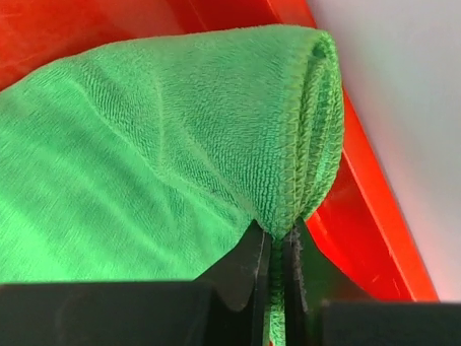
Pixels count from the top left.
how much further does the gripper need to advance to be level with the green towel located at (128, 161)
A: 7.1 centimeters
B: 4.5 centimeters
B: 4.5 centimeters
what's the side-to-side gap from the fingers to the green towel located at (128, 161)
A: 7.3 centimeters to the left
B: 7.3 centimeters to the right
A: 7.3 centimeters to the left
